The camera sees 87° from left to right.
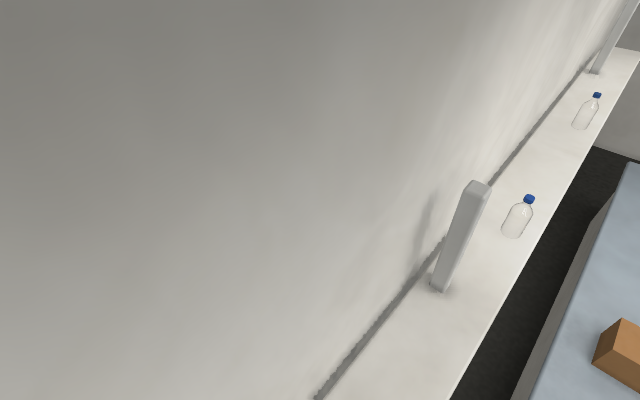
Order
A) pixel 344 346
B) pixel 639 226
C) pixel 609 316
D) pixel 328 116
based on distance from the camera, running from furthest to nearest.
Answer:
pixel 639 226 > pixel 609 316 > pixel 344 346 > pixel 328 116

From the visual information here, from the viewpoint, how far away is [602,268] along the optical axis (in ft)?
7.916

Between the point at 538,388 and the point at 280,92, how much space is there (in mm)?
2309

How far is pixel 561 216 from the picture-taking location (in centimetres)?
388.7

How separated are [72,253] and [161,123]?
11.6 centimetres

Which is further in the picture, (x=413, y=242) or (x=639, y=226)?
(x=639, y=226)

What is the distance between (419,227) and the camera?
1.019 metres

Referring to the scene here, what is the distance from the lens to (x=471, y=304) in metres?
1.152

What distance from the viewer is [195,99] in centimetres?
26.6

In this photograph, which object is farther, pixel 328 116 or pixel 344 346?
pixel 344 346

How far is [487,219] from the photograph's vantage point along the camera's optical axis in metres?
1.420

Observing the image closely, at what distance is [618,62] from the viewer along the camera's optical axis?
2438 millimetres

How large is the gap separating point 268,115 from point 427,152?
0.510 m

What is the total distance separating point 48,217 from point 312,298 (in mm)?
480

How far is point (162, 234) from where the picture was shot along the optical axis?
303 millimetres

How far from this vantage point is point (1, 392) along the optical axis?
0.843 feet

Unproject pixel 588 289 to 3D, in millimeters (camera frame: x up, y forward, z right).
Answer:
(-610, 2300, 1831)

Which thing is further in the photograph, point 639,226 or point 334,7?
point 639,226

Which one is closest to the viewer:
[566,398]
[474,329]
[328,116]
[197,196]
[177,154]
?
[177,154]

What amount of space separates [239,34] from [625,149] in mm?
6048

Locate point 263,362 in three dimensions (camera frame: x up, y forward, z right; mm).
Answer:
(-291, 605, -101)

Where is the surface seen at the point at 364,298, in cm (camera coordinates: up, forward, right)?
(-26.9, 92.0, 12.1)

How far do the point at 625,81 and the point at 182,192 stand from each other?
2.991 m
